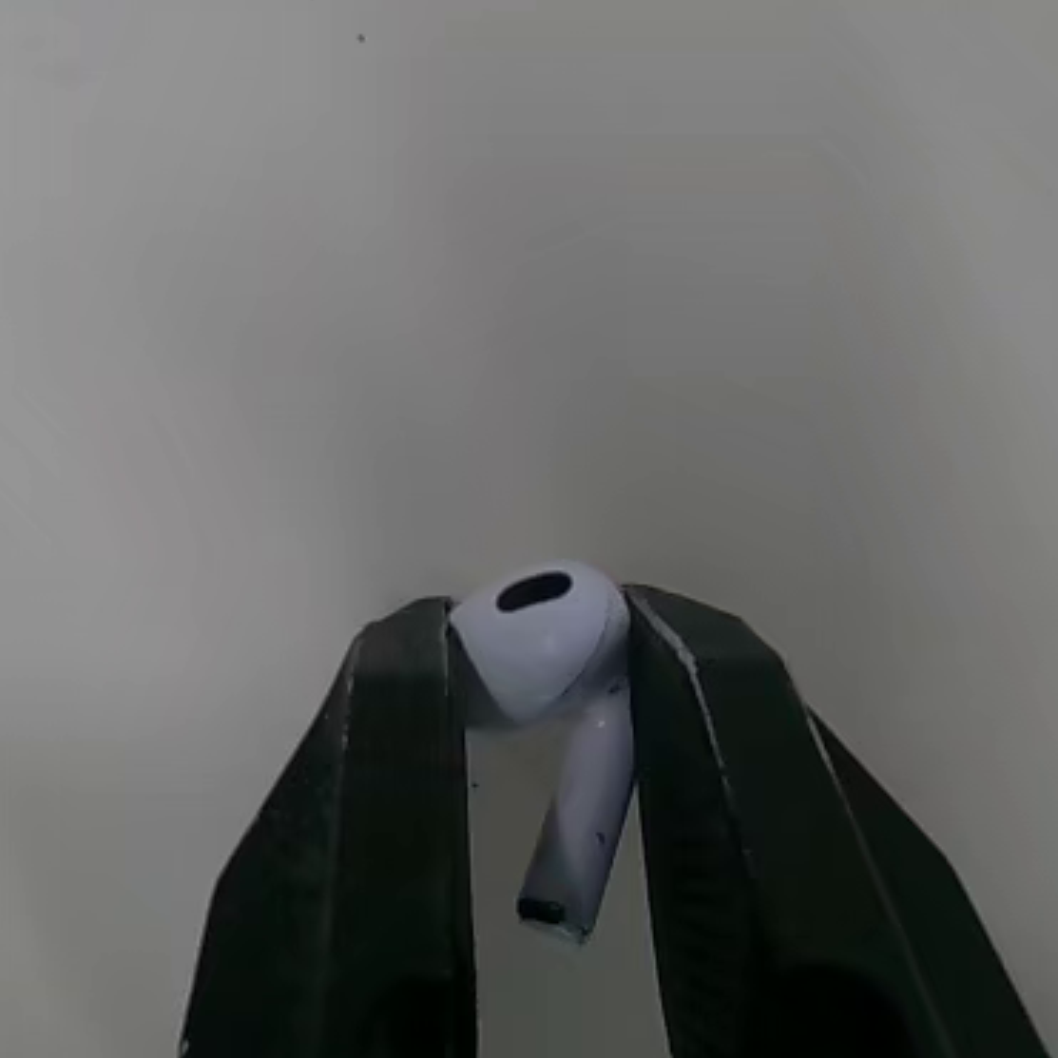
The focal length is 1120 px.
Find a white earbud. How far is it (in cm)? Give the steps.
Location: (543, 634)
Edge pixels: (531, 569), (593, 923)
Apparent span = √((593 - 531)² + (923 - 569)²) = 359 px
Real span ≈ 2.8 cm
Depth = focal length × real span / apparent span = 1120 × 2.8 / 359 = 8.7 cm
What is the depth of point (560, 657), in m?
0.09
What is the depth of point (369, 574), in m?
0.10
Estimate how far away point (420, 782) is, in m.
0.07
